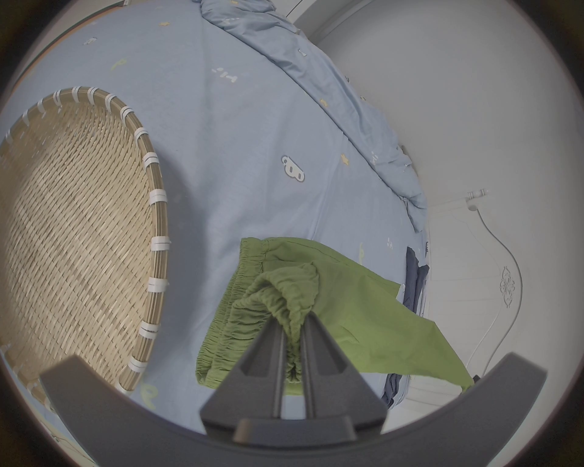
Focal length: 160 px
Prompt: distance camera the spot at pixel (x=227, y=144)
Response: Around 7.3 in.

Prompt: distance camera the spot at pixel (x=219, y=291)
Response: Around 6.2 in.

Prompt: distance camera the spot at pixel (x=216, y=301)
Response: Around 6.0 in.

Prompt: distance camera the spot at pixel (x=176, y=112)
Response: Around 5.7 in.

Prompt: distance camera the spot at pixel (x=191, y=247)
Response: Around 5.8 in.

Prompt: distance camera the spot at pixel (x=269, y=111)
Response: Around 9.5 in.

